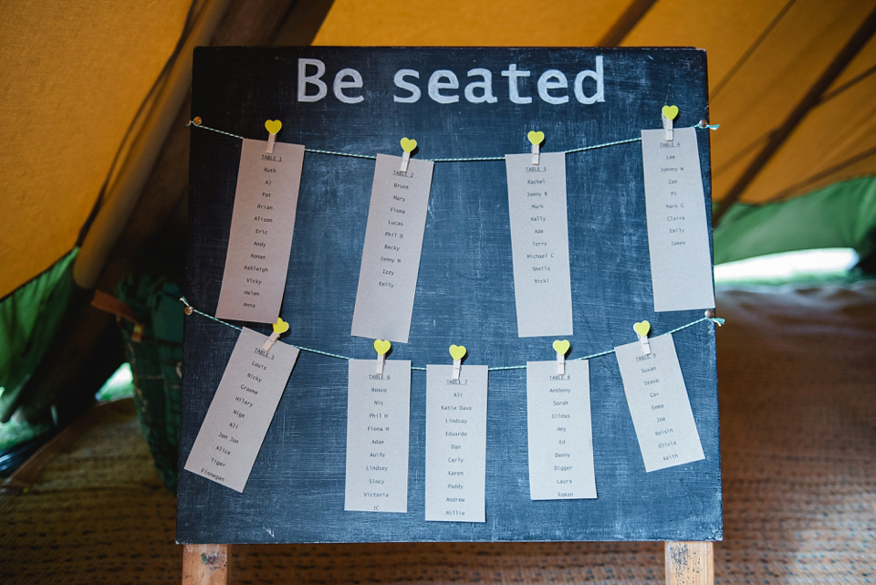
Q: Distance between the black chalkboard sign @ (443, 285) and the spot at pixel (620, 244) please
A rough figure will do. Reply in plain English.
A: Looks like 20 centimeters.
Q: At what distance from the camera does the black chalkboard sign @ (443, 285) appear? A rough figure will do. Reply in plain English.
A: Looks like 92 centimeters.
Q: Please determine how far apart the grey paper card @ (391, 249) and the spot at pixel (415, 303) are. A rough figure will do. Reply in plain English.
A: About 7 centimeters, straight-line.
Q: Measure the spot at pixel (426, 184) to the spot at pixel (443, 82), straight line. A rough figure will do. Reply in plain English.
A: Approximately 12 centimeters.
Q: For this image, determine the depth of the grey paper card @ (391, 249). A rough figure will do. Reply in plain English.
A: That's 92 centimeters.
